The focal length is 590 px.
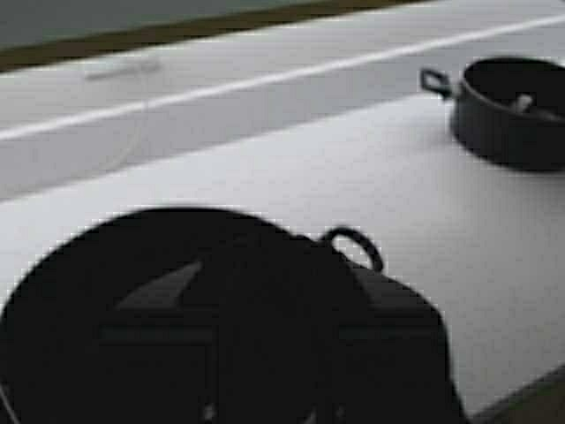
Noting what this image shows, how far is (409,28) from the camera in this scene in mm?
980

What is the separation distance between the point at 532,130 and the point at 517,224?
0.489ft

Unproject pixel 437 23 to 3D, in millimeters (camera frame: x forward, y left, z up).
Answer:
(1004, -266, 353)

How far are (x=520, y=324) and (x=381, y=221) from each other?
22.0cm

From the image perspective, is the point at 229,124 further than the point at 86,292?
Yes

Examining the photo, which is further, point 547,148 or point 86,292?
point 547,148

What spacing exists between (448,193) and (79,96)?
52.2cm

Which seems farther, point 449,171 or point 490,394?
point 449,171

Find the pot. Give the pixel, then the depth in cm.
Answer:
(115,264), 58.3 cm

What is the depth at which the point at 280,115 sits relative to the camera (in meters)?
0.93

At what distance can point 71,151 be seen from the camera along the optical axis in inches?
31.40

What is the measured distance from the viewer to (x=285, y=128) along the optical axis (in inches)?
37.35

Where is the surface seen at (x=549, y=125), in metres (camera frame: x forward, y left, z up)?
(0.822, -0.375, 0.145)

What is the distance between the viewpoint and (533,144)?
0.84 metres

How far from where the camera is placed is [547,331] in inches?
25.11

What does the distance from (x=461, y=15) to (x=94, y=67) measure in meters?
0.64

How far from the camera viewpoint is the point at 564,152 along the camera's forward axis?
0.86 meters

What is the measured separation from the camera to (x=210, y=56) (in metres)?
0.84
